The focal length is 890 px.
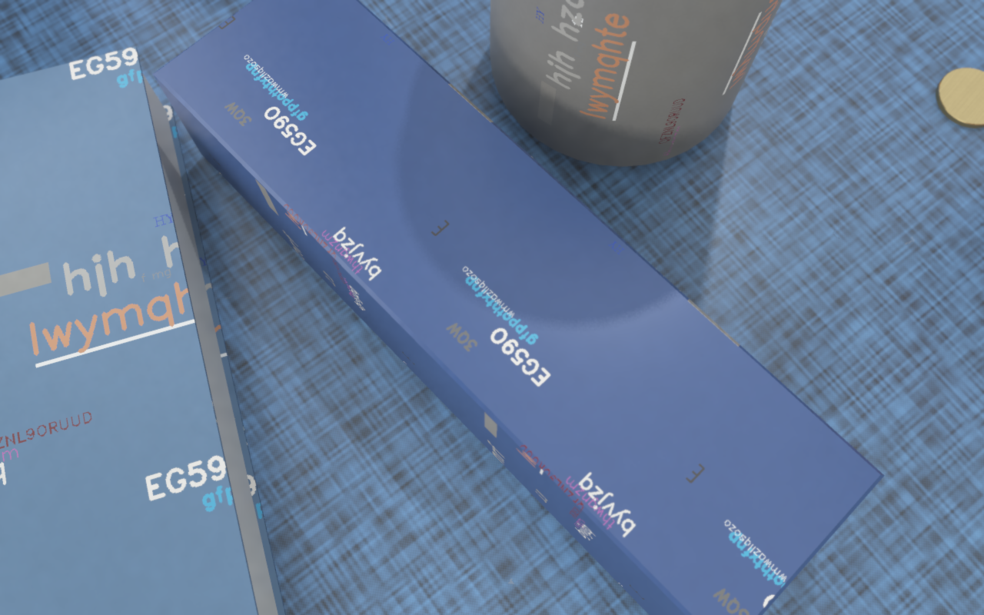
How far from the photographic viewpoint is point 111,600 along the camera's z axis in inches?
6.92

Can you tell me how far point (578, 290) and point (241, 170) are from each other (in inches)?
3.19

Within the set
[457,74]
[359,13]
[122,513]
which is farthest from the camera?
[457,74]

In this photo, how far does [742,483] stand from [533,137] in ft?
0.37

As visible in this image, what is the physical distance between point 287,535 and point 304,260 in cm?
6.9

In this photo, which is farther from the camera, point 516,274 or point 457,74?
point 457,74

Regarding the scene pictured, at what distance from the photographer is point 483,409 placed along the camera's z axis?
0.583ft

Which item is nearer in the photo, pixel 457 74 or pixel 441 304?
pixel 441 304

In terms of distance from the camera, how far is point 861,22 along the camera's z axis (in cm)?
25.5

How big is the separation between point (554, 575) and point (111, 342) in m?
0.11

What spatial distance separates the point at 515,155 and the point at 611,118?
3.0cm

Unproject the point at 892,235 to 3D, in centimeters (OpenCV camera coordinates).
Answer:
(10.5, -1.9, 23.3)

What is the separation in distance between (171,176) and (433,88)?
0.07m

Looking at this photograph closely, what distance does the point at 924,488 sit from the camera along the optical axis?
21.1 centimetres

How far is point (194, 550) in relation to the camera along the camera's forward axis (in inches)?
7.05

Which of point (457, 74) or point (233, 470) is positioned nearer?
point (233, 470)

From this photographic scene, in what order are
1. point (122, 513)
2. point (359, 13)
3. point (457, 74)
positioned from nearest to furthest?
1. point (122, 513)
2. point (359, 13)
3. point (457, 74)

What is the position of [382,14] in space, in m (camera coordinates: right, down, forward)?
(-0.031, -0.083, 0.254)

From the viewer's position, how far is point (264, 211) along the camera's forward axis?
8.66 inches

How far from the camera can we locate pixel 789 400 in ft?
0.58

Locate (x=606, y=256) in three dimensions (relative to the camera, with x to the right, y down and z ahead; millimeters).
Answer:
(24, -11, 188)

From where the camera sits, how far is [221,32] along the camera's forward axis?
8.10 inches

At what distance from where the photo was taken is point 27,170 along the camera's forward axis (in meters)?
0.21
